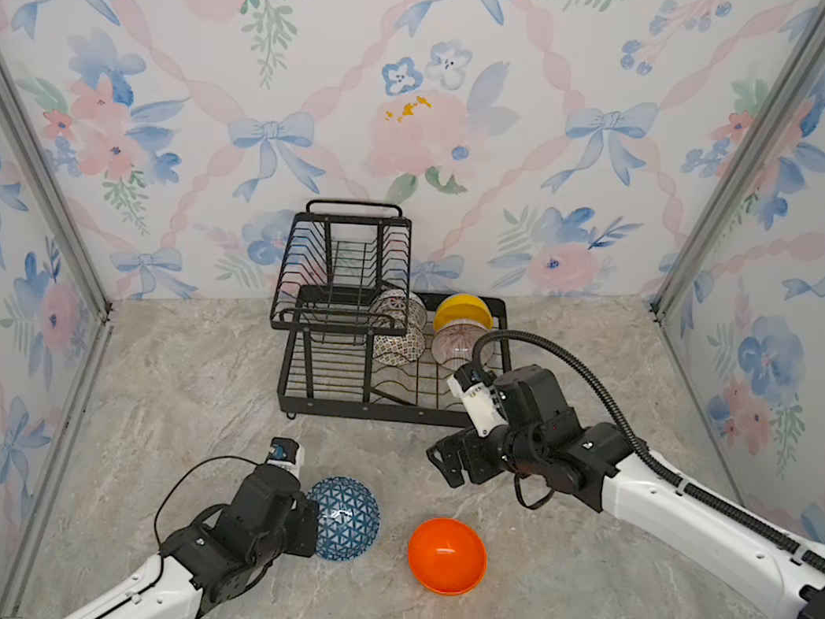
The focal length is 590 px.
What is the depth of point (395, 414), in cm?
99.5
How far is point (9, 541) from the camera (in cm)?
94.2
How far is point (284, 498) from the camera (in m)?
0.643
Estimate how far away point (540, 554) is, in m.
0.901
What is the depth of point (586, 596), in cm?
86.4
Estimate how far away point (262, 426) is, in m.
1.045
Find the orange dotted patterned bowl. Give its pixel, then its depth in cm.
(408, 347), 112.2 cm
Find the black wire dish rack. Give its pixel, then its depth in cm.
(358, 344), 90.3 cm
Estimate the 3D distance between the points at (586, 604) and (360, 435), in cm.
43.3
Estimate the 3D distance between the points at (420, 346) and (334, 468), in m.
0.279
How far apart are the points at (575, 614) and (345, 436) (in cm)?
44.5
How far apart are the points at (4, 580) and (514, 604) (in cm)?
78.0
